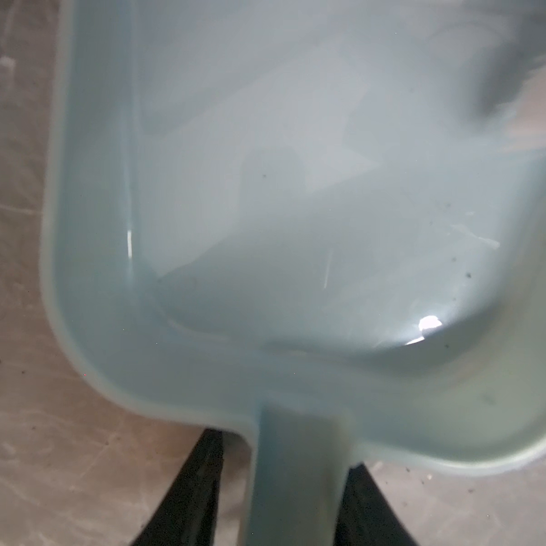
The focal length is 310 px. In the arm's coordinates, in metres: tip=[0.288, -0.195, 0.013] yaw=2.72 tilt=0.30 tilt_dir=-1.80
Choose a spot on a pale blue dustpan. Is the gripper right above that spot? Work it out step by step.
Pale blue dustpan: at (339, 283)
Going straight down, the gripper lands at: (270, 444)
Offset right in the picture ≈ 0.019 m
Offset up in the picture ≈ 0.047 m
Picture right, in the arm's axes = (cos(yaw), sin(yaw)) = (cos(2.72), sin(2.72)) = (-0.912, 0.409)
Picture up, in the arm's axes = (-sin(yaw), cos(yaw)) = (-0.409, -0.912)
Move = offset right × picture right + offset up × picture up = 0.019 × (-0.912, 0.409) + 0.047 × (-0.409, -0.912) = (-0.037, -0.035) m
Target = tip + move = (0.288, -0.195) + (-0.037, -0.035) = (0.251, -0.230) m
Distance to move = √((-0.037)² + (-0.035)²) = 0.051 m
Lined up (within 0.02 m)? 0.051 ≥ 0.02, so no
